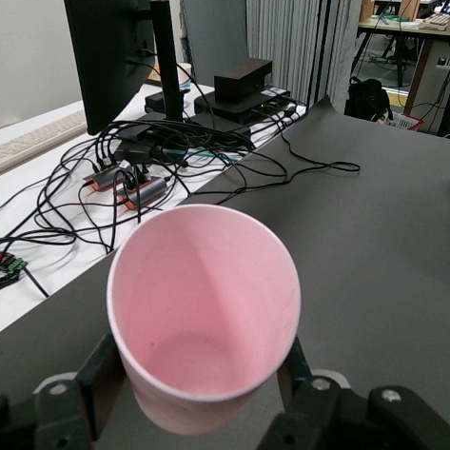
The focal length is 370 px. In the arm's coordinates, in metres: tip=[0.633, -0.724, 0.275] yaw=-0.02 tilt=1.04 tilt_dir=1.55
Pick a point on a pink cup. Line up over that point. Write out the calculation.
Pink cup: at (204, 285)
Going straight down, the gripper lands at: (204, 391)
Offset right in the image: about 0.001 m
Offset up in the image: about 0.030 m
Image right, in the arm's axes = (cos(yaw), sin(yaw)) = (cos(-0.02), sin(-0.02)) = (1.000, -0.020)
Image up, in the arm's axes = (-sin(yaw), cos(yaw)) = (0.020, 1.000)
Move = offset right * image right + offset up * image up = 0.001 * (1.000, -0.020) + 0.030 * (0.020, 1.000) = (0.002, 0.030) m
New position = tip + move = (0.633, -0.724) + (0.002, 0.030) = (0.635, -0.694) m
Length of the move = sqrt(0.002^2 + 0.030^2) = 0.030 m
Already lined up (within 0.02 m)? 0.030 >= 0.02, so no
